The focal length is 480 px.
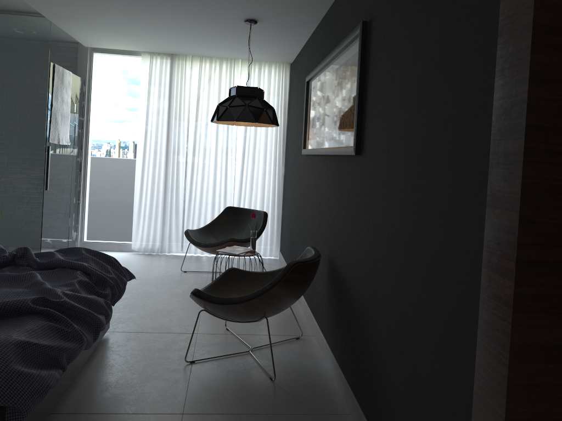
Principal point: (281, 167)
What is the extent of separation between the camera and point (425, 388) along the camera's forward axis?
1643 mm

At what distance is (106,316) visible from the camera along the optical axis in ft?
8.62

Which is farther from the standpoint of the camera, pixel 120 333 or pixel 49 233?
pixel 49 233

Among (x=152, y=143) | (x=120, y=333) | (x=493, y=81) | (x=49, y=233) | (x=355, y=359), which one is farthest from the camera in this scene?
(x=152, y=143)

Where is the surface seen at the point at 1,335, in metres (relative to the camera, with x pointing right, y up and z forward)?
(-1.11, -0.67, 1.92)

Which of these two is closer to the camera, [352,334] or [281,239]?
[352,334]

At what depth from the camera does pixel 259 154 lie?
613cm

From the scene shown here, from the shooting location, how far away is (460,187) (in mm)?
1476

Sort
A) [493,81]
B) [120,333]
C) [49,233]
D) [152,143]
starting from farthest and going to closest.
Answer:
[152,143], [49,233], [120,333], [493,81]

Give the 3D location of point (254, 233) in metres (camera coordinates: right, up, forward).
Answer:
(-0.23, -0.58, 4.25)

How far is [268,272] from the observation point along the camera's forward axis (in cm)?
355

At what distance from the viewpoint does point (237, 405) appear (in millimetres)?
2508

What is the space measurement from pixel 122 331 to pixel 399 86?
8.53 ft

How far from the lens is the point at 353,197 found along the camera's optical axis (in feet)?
8.97

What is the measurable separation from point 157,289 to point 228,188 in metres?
1.91

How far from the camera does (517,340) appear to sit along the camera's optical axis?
0.83 meters

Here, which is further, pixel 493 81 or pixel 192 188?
pixel 192 188

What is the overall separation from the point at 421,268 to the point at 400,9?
1.12 m

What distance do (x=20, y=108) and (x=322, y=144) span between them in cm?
308

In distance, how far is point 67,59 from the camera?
5988 millimetres

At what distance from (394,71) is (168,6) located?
8.13ft

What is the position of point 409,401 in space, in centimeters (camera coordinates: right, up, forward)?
(47, -86, 178)

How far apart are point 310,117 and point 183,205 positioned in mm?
2469
